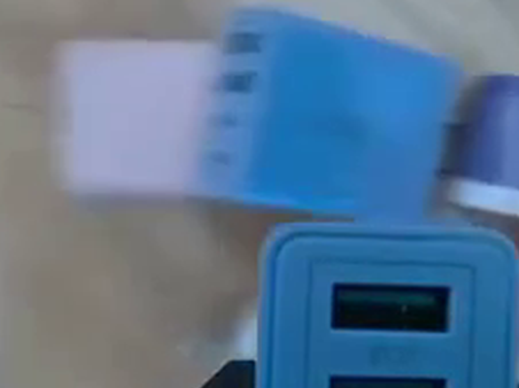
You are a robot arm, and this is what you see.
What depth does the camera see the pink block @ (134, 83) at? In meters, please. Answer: 0.196
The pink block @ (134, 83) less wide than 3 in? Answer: yes
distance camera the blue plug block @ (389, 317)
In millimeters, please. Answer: 80
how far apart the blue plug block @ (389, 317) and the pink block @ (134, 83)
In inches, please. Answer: 5.4
